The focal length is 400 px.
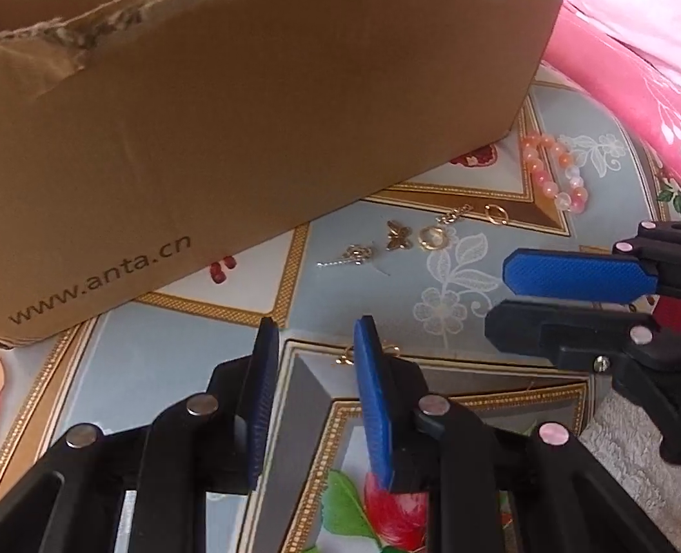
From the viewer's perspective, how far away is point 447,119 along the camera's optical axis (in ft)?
0.553

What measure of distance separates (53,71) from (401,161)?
14.6cm

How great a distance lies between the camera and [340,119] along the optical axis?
128 millimetres

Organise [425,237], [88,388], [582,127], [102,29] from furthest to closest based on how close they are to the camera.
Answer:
[582,127] > [425,237] > [88,388] > [102,29]

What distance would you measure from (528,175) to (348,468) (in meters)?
0.183

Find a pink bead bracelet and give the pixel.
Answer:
[558,179]

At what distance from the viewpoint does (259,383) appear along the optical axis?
0.090 meters

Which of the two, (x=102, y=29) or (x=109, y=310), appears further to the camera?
(x=109, y=310)

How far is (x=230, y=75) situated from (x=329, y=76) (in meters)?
0.034

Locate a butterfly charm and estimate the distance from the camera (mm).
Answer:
(397, 235), 170 mm

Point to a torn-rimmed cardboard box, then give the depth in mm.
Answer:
[181,137], 96 mm

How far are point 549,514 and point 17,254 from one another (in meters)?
0.143

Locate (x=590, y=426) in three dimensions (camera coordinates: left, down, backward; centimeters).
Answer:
(-10.4, 6.5, -13.3)

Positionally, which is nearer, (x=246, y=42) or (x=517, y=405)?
(x=246, y=42)

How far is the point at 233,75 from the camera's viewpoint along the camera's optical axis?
0.295 ft

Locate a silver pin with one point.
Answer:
(352, 256)

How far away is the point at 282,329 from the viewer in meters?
0.142

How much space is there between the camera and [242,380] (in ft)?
0.295

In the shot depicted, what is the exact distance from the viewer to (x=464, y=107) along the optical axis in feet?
0.555

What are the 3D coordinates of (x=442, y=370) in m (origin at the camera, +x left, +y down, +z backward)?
(-0.037, 0.035, -0.139)

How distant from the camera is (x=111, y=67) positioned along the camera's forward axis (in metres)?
0.068
